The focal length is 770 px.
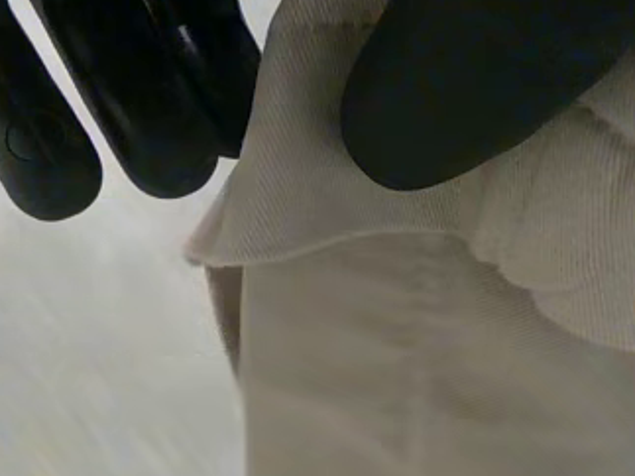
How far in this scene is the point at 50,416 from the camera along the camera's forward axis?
54.6 centimetres

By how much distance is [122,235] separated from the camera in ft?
1.953

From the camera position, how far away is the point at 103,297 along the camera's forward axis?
57.8cm

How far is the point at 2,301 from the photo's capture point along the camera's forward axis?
1.900ft

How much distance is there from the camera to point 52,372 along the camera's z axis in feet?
1.832

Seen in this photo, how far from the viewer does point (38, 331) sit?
570mm

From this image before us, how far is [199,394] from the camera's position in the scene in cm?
54.8

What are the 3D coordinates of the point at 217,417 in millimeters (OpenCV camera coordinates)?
(-71, 126, 542)

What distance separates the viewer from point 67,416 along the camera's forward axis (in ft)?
1.790

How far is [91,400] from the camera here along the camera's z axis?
54.9 centimetres
